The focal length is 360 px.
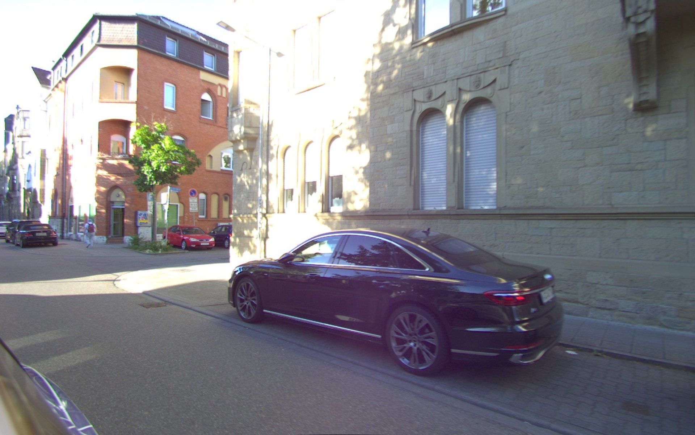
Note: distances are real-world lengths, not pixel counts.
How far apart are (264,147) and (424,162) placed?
6.02 meters

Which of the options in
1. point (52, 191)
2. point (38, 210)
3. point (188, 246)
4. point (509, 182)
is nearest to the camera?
point (509, 182)

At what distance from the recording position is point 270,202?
458 inches

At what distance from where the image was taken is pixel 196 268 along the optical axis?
40.9 feet

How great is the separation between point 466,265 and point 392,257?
0.84 m

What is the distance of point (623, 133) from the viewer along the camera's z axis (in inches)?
215

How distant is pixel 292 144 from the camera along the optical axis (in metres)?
11.0

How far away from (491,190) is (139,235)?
24037 mm

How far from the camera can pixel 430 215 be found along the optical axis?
7.42 m

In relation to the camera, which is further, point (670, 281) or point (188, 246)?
point (188, 246)

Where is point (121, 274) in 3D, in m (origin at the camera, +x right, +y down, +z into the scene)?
(-7.01, 1.80, 11.46)

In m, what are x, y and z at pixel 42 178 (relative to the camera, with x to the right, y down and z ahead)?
(-29.58, -3.64, 35.60)

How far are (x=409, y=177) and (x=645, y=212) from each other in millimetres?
4022

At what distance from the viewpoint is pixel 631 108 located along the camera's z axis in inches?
212

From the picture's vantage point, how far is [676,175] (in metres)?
5.01

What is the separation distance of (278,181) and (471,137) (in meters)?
6.31

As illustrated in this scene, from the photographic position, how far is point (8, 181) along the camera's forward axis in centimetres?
4920

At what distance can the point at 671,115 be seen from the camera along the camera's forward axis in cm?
507

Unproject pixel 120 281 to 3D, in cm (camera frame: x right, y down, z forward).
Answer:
(-636, 181, 1039)

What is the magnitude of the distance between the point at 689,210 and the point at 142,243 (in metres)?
26.8

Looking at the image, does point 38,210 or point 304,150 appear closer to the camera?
point 304,150

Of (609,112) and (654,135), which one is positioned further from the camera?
(609,112)

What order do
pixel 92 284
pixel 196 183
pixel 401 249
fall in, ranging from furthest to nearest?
pixel 196 183 > pixel 92 284 > pixel 401 249
